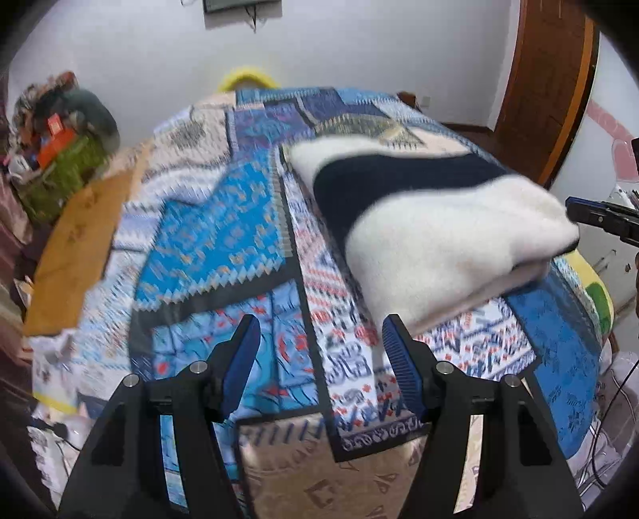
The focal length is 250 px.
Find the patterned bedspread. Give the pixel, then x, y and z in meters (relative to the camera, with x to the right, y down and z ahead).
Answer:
(208, 240), at (-0.136, -0.021, 0.278)

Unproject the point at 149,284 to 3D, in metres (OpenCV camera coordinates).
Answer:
(-0.216, 0.035, 0.256)

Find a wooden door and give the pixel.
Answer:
(547, 80)

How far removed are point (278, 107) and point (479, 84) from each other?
1.958 metres

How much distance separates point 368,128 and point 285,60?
3.766ft

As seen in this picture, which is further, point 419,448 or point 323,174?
point 323,174

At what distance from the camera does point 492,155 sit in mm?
1514

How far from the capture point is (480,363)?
13.1 centimetres

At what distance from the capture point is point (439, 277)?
12.9 centimetres

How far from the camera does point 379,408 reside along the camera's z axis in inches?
4.89

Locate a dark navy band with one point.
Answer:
(393, 175)

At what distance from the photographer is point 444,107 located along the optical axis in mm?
1523

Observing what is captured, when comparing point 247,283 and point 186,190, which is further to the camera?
point 186,190

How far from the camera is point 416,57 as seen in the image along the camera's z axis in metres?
1.160

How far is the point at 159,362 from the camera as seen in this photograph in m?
0.206

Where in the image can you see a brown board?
[76,256]

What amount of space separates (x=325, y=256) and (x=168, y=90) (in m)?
1.467

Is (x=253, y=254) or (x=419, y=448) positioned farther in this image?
(x=253, y=254)

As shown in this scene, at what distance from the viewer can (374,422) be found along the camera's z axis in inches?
4.70

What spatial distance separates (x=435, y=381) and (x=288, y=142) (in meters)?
0.500

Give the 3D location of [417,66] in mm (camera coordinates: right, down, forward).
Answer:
(673, -1322, 1215)
